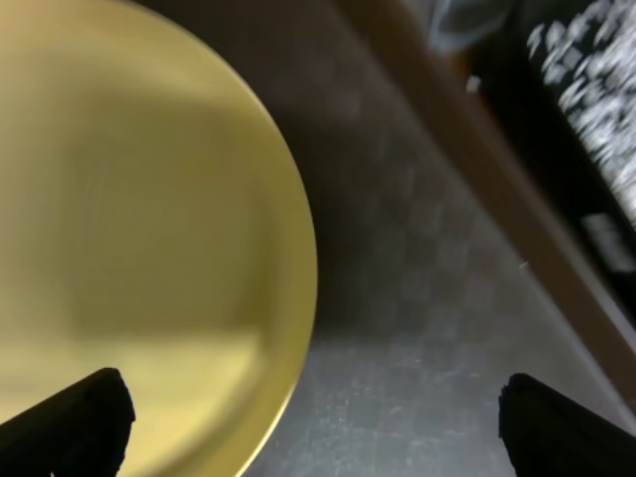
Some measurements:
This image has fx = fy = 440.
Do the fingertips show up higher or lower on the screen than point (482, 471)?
higher
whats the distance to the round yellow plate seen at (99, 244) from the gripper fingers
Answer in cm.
10.4
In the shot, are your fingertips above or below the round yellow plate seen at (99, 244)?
below
